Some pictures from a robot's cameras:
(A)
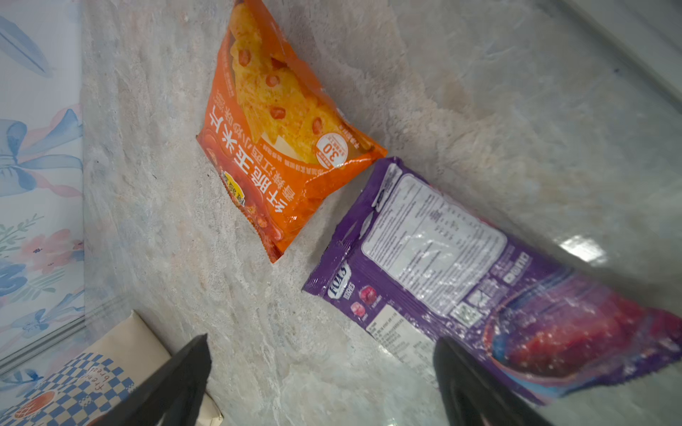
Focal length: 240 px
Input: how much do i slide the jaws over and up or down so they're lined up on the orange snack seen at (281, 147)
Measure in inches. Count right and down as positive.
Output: [-1.2, -2.2]
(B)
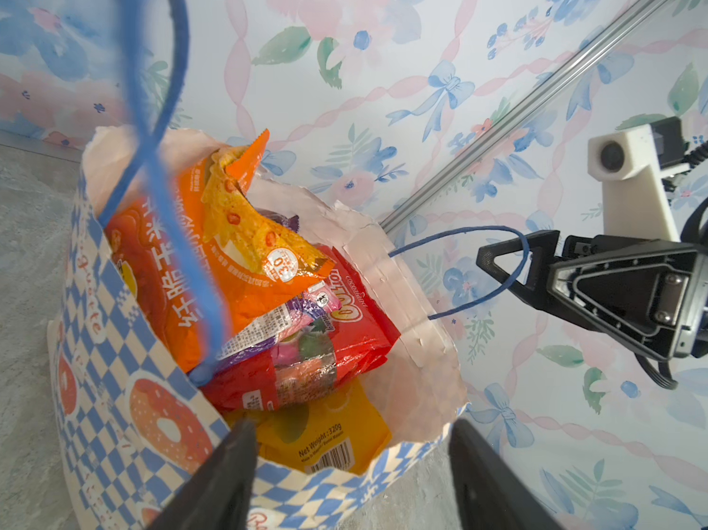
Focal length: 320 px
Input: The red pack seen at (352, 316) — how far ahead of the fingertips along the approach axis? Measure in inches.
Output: 5.3
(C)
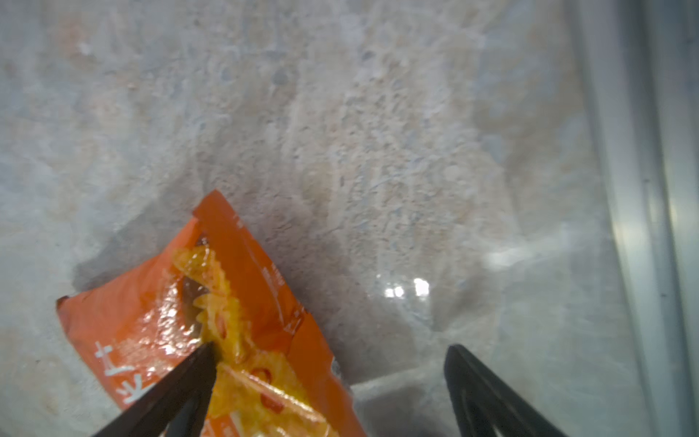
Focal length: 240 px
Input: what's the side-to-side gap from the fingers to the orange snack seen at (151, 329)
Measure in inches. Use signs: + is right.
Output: -2.6
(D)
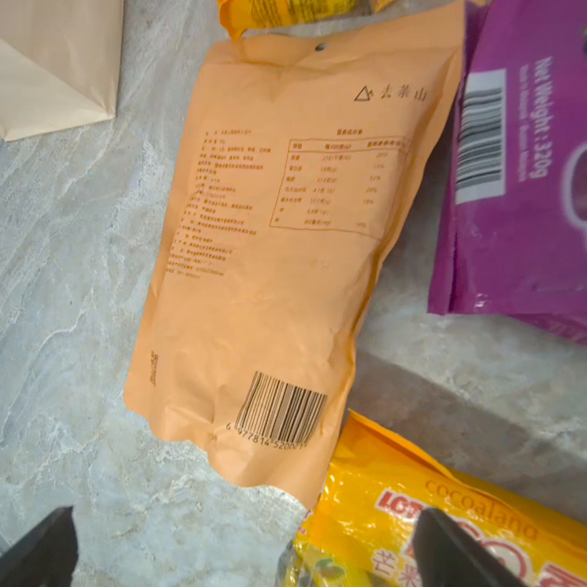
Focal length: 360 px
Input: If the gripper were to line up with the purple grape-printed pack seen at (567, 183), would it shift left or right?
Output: right
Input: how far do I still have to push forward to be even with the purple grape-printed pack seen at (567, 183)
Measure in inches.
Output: 3.0
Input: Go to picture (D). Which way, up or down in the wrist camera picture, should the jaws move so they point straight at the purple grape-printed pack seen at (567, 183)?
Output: up
